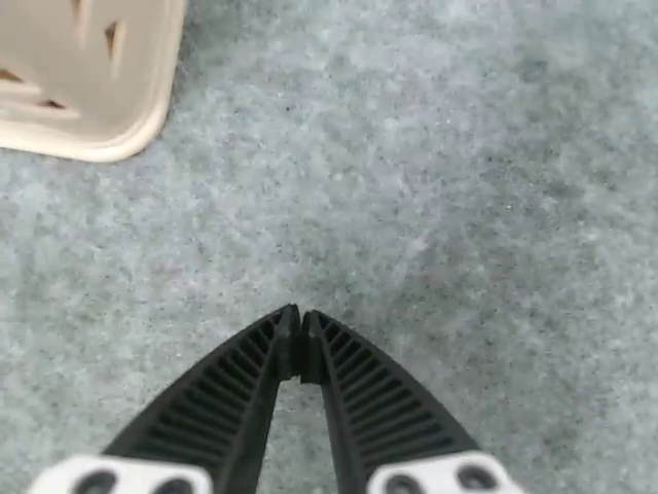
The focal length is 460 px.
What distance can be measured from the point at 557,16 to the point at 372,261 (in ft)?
0.324

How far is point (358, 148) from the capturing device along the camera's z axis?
0.466 ft

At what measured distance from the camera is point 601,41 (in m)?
0.149

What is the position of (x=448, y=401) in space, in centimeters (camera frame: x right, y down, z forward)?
(3.2, 4.6, 13.8)

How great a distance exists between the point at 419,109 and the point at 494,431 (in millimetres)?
99

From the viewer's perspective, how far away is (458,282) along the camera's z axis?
14.0 centimetres

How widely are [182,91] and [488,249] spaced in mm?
104

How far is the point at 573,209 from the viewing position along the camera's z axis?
144 mm

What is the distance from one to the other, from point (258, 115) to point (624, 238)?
11.8 cm

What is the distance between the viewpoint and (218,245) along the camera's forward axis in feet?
0.448

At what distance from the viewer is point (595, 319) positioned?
0.463ft

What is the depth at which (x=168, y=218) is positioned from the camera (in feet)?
0.450

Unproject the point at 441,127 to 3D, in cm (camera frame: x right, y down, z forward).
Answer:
(3.2, -3.7, 14.4)

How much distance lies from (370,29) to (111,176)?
90 mm

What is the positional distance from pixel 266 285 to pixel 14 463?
85 mm

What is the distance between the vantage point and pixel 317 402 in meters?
0.133

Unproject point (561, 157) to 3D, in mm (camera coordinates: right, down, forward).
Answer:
(69, -28, 145)

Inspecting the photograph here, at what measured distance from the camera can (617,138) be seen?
146 millimetres
